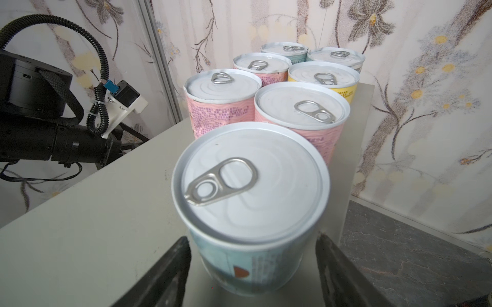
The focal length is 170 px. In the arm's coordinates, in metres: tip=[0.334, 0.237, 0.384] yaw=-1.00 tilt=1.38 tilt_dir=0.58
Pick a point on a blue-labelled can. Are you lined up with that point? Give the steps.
Blue-labelled can: pixel (250, 186)
Spot straight below the gripper: (250, 246)
Gap right in the picture ~ 0.000 m
Gap up in the picture ~ 0.007 m
Picture right, in the arm's axes = (cos(yaw), sin(yaw)) = (cos(-1.00), sin(-1.00)) = (0.540, -0.841)
Picture up, in the arm's axes = (-sin(yaw), cos(yaw)) = (0.841, 0.540)
Move = gap right * picture right + gap up * picture up = 0.000 * (0.540, -0.841) + 0.007 * (0.841, 0.540) = (0.006, 0.004) m
New position = tip + move = (0.334, 0.237) + (0.006, 0.004) = (0.340, 0.241) m
Length of the move = sqrt(0.006**2 + 0.004**2) = 0.007 m
Lined up (within 0.02 m)? 0.007 < 0.02, so yes
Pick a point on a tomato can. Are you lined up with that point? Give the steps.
Tomato can: pixel (221, 91)
Spot straight below the gripper: (250, 246)
Gap right in the picture ~ -0.027 m
Gap up in the picture ~ 0.112 m
Picture right, in the arm's axes = (cos(yaw), sin(yaw)) = (cos(-1.00), sin(-1.00)) = (0.540, -0.841)
Picture up, in the arm's axes = (-sin(yaw), cos(yaw)) = (0.841, 0.540)
Move = gap right * picture right + gap up * picture up = -0.027 * (0.540, -0.841) + 0.112 * (0.841, 0.540) = (0.080, 0.083) m
New position = tip + move = (0.334, 0.237) + (0.080, 0.083) = (0.414, 0.320) m
Length of the move = sqrt(0.080**2 + 0.083**2) = 0.115 m
Lined up (within 0.02 m)? 0.115 >= 0.02, so no
